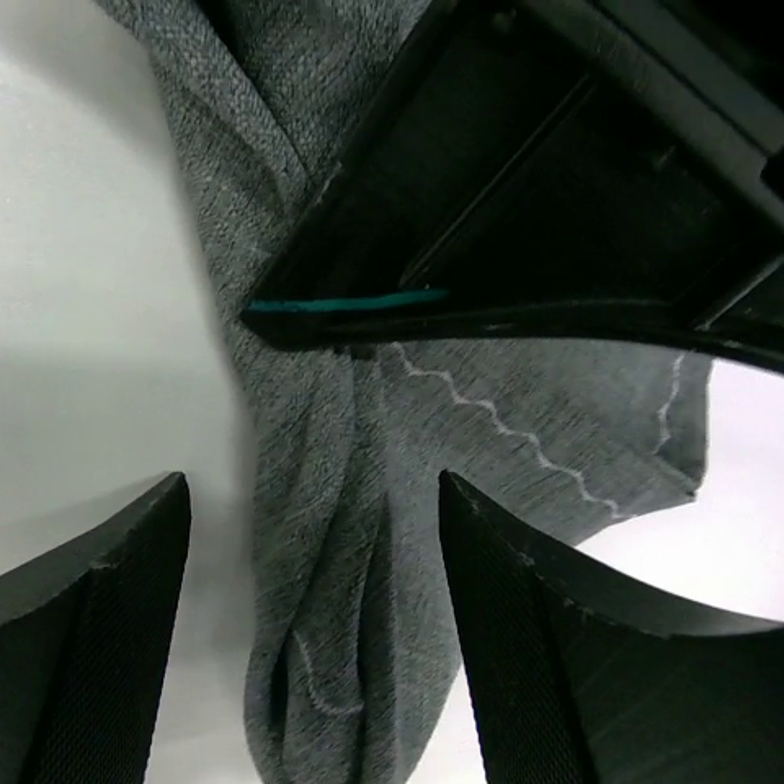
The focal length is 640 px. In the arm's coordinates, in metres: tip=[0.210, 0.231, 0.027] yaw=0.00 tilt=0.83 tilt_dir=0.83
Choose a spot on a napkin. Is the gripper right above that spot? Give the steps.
Napkin: pixel (353, 539)
Spot straight below the gripper: (308, 482)
Error right in the image ≈ 0.008 m
Error up in the image ≈ -0.014 m
Image right, in the arm's axes = (cos(yaw), sin(yaw)) = (cos(0.00), sin(0.00)) = (1.000, 0.000)
Image up, in the arm's axes = (-sin(yaw), cos(yaw)) = (0.000, 1.000)
Move = error right × image right + error up × image up = 0.008 × (1.000, 0.000) + (-0.014) × (0.000, 1.000) = (0.008, -0.014) m
Target = tip + move = (0.210, 0.231) + (0.008, -0.014) = (0.218, 0.217) m
Distance to move = √(0.008² + (-0.014)²) = 0.016 m
Lined up (within 0.02 m)? 0.016 < 0.02, so yes
